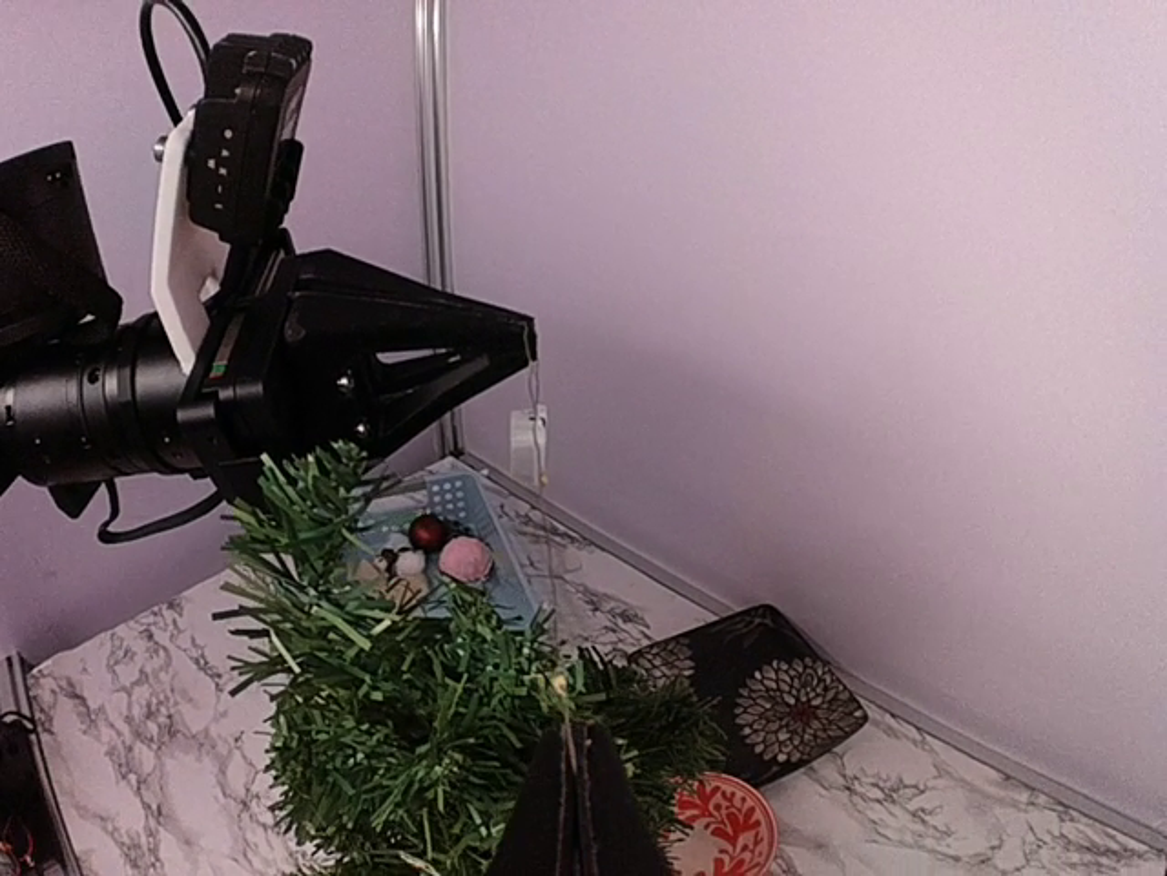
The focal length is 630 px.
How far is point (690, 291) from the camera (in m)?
0.608
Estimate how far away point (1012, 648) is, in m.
0.471
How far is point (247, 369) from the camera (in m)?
0.154
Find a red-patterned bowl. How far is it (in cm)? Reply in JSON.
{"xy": [732, 840], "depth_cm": 43.9}
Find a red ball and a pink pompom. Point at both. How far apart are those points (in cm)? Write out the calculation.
Red ball: pixel (427, 530), depth ~ 75.3 cm
Pink pompom: pixel (467, 561), depth ~ 70.4 cm
Difference in the image plane ~ 6.4 cm
Depth difference = 75.3 - 70.4 = 4.9 cm
Distance = sqrt(difference in the image plane**2 + depth difference**2) = sqrt(6.4**2 + 4.9**2) = 8.1 cm
